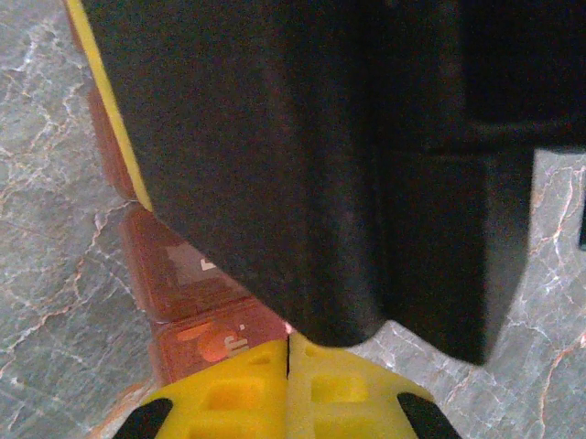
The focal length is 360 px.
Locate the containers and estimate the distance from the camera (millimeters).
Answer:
(175, 275), 86 millimeters

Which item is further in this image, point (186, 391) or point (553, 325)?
point (553, 325)

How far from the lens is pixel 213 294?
9.4 cm

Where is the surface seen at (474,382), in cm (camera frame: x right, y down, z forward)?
(8.5, 7.4, 16.2)

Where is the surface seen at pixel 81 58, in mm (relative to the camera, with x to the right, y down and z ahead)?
(-54, -42, 93)

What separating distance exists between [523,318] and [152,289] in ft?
0.579

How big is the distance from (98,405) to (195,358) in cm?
2.9

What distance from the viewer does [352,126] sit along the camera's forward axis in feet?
0.094

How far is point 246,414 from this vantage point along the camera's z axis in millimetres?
58

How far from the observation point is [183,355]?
98 mm

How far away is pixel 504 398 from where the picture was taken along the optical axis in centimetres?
17.2

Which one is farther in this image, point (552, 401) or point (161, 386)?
point (552, 401)

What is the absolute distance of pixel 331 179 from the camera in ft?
0.097

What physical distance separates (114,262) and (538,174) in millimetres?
191

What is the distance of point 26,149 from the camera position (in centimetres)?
8.9

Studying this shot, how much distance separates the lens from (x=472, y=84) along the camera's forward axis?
0.025 metres

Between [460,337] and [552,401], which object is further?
[552,401]

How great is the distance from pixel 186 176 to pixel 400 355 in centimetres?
12.9
